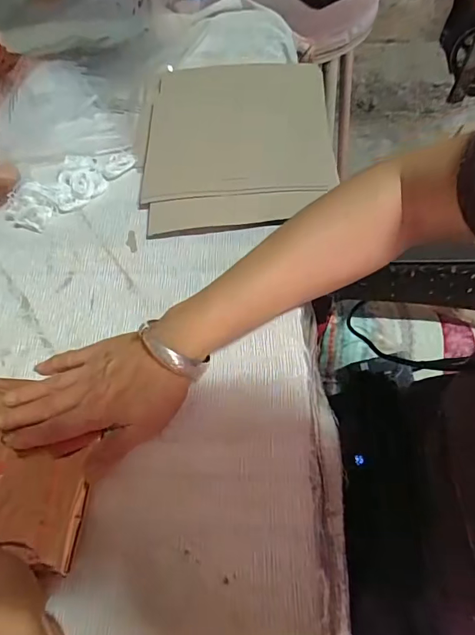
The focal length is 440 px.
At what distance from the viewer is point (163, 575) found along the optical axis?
284 mm

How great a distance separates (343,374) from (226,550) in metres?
0.38

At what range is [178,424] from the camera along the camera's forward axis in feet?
1.10

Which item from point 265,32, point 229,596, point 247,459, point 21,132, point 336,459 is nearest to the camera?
point 229,596

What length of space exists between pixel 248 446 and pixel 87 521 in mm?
127

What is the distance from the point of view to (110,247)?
43.7 cm

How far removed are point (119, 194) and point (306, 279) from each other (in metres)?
0.24

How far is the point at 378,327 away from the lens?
0.64 meters

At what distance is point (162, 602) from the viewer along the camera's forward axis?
0.907ft

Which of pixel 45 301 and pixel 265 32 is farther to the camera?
pixel 265 32

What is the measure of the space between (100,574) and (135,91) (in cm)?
52.5

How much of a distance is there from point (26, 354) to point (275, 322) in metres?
0.22

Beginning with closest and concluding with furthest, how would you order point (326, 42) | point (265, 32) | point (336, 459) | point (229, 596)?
point (229, 596), point (336, 459), point (265, 32), point (326, 42)

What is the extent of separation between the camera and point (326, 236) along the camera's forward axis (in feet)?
1.12

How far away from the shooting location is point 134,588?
281 mm

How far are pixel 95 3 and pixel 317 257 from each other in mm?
565

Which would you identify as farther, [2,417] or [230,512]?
[2,417]

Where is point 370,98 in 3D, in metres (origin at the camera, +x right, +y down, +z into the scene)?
(0.464, -0.771, 1.587)

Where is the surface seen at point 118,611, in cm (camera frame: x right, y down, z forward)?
(-7.8, 19.0, 27.3)

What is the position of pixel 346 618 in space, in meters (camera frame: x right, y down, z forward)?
(0.084, 0.236, 0.342)

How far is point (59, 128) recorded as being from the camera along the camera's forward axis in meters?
0.50

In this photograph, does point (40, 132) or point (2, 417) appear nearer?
point (2, 417)

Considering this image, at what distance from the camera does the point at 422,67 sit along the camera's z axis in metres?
1.57
